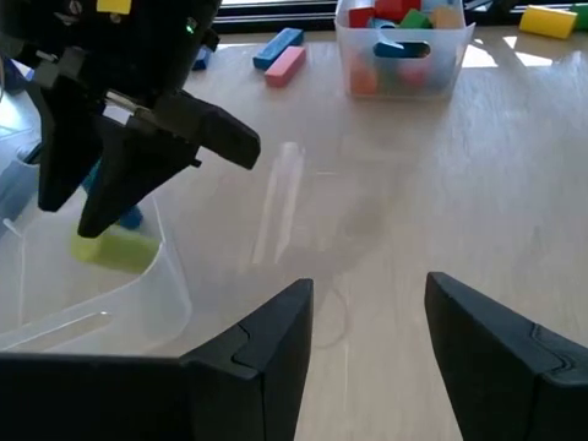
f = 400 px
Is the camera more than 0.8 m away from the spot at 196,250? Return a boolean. false
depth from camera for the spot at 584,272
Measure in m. Roughly 0.277 m.
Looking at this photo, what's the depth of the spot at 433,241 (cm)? Around 31.2 cm.
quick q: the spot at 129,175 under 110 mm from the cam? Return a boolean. false
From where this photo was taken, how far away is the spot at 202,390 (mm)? It's roughly 37 mm from the lens.
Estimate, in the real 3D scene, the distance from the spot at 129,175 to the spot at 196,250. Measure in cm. About 11.8 cm apart.
